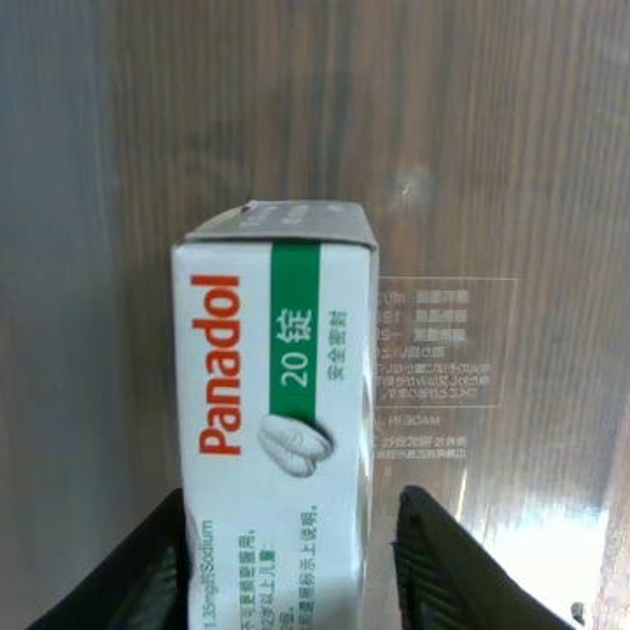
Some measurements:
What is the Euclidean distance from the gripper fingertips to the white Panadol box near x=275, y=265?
4.8cm
